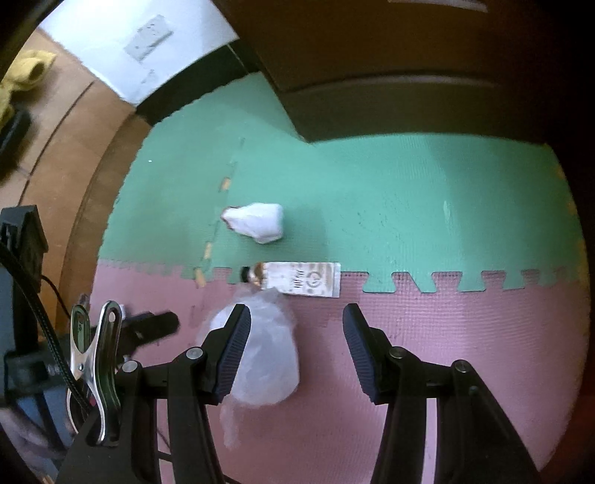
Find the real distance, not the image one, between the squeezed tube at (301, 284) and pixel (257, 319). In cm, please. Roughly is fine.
7 cm
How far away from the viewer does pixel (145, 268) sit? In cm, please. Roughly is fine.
38 cm
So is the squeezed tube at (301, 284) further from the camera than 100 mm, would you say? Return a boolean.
true
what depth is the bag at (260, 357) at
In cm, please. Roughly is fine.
19 cm
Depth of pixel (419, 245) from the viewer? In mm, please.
212 mm
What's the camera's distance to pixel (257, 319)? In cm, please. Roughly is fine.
20 cm
